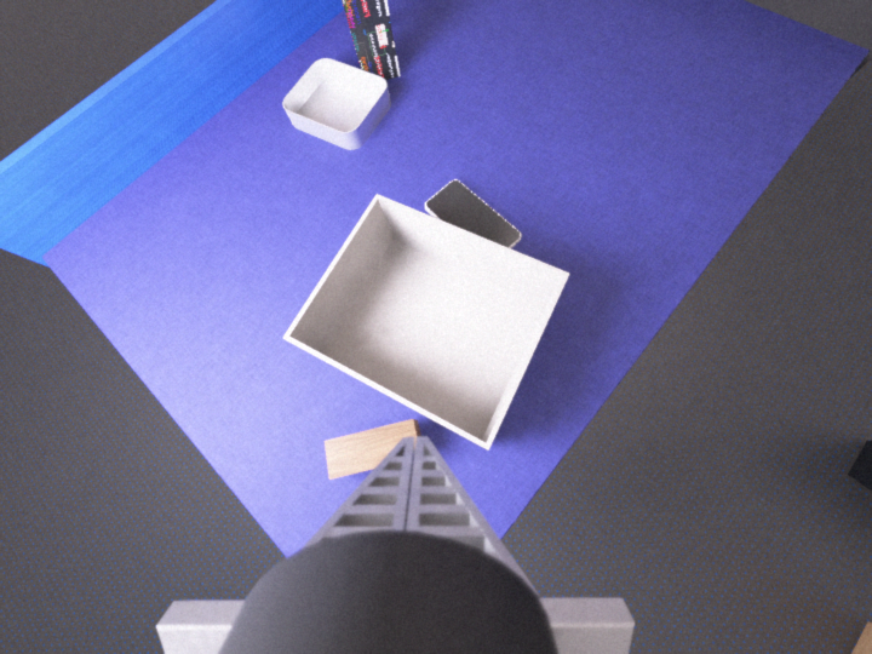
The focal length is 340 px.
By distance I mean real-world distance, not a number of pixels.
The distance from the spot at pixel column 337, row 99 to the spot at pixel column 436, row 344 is 18.5 inches.
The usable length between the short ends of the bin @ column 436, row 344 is 9.2 inches.
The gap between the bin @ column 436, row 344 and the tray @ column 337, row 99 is 7.0 inches.
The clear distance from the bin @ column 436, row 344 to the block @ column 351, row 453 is 0.4 inches.
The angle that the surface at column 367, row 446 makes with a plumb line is 90 degrees.
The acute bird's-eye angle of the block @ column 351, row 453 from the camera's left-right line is 13 degrees.
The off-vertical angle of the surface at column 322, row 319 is 0 degrees.
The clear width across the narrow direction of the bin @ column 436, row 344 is 7.6 inches.
